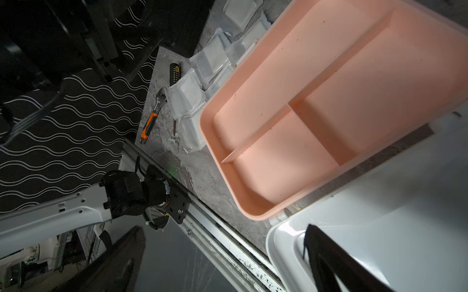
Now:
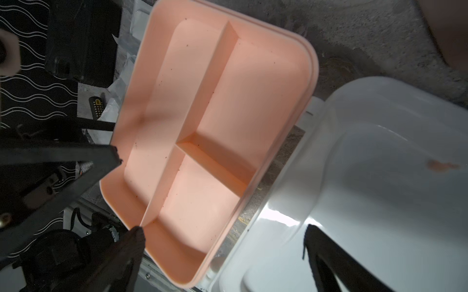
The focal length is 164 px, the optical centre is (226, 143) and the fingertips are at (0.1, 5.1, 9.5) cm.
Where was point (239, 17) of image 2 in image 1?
[412, 5]
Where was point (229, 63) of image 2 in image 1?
[365, 48]
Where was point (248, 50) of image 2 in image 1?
[392, 41]
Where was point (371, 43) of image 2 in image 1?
out of view
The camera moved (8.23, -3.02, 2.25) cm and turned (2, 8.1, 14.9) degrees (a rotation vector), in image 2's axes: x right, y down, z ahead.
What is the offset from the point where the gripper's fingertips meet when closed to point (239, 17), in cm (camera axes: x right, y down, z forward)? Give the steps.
In image 1: (412, 5)
Lens distortion: small
Corrected for the turn = (412, 5) rotated by (-2, -8.1, -14.9) degrees = (329, -4)
Disparity in x = 329 - 239 = 90 px
Pixels from centre = 329 - 226 = 103 px
Depth = (focal length * move right - pixels from centre * move ahead) / disparity = (164 * 8.23 - 103 * 2.25) / 90 = (1349.72 - 231.75) / 90 = 1117.97 / 90 = 12.4 cm
Right of the camera: about 1.0 cm
Down from the camera: about -8.9 cm
Offset = (right, down, depth) - fingertips = (1.0, -8.9, 12.4) - (0.1, 5.1, 9.5) = (0.9, -14.0, 2.9) cm
Would the fingertips close on that exact spot? no
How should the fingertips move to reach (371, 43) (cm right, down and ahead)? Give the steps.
In image 1: out of view, so can't triangulate
Estimated depth: about 19.0 cm
Right of the camera: about 16.9 cm
Down from the camera: about -10.8 cm
Offset = (right, down, depth) - fingertips = (16.9, -10.8, 19.0) - (0.1, 5.1, 9.5) = (16.8, -15.9, 9.5) cm
Would the fingertips close on that exact spot? no
